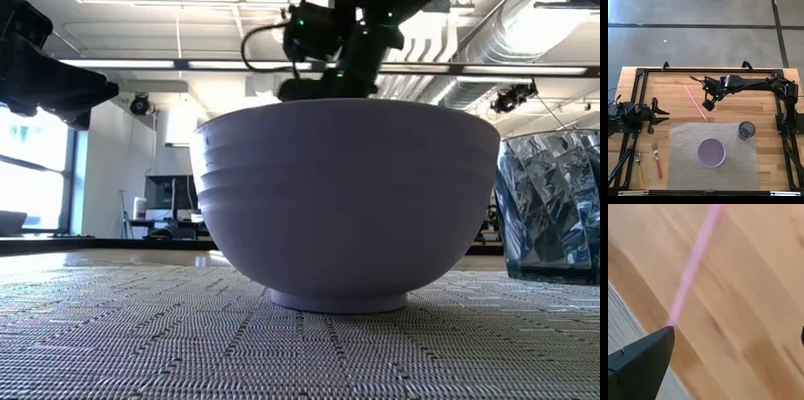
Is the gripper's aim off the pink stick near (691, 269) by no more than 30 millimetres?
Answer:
no
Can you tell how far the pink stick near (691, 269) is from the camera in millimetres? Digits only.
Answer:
215
